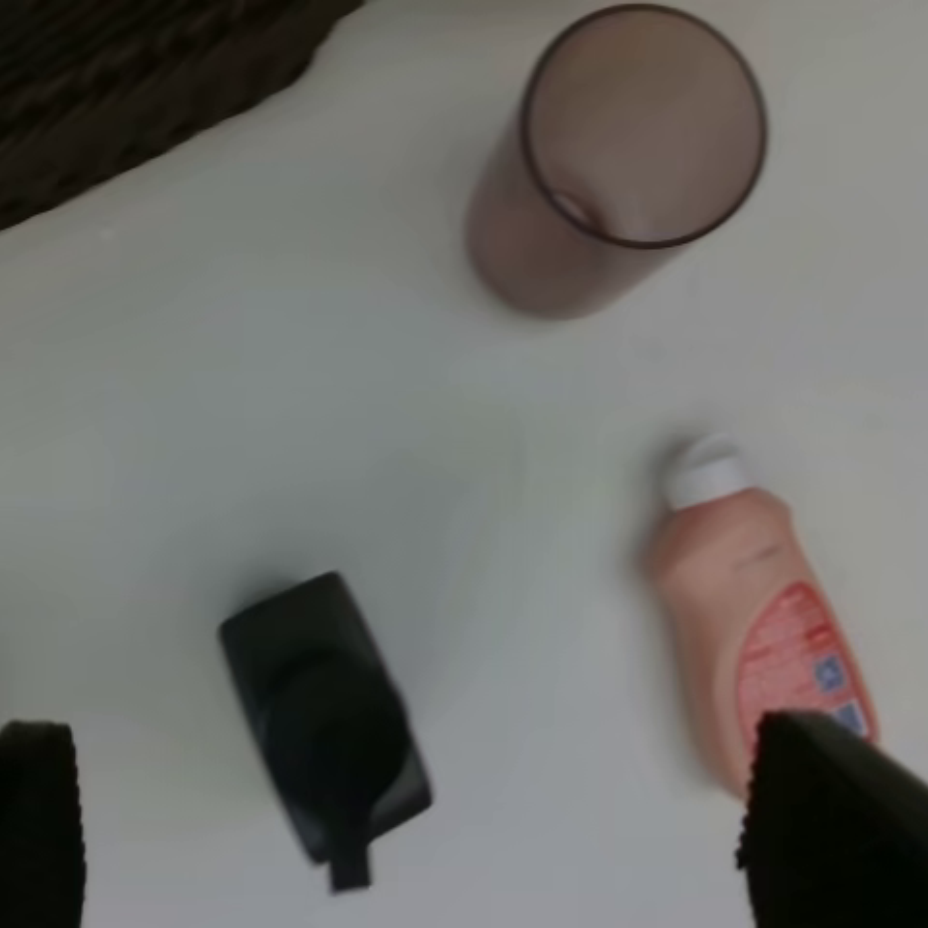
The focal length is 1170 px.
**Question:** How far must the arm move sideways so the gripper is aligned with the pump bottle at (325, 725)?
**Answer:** 1.3 cm left.

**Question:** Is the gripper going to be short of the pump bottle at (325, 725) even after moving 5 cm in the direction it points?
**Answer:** Yes.

